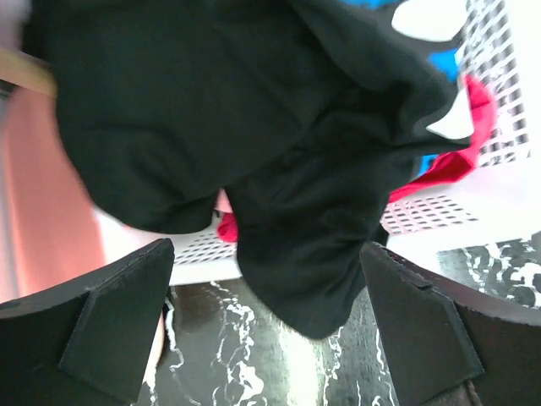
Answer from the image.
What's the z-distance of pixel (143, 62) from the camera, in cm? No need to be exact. Roughly 27 centimetres from the viewpoint.
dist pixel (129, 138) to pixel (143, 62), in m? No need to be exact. My estimate is 0.06 metres.
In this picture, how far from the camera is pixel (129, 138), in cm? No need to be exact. I'd estimate 28 centimetres.
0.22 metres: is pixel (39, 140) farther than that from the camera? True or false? true
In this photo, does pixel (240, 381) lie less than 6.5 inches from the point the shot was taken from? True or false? false
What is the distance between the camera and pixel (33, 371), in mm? The camera is 63 millimetres from pixel (33, 371).
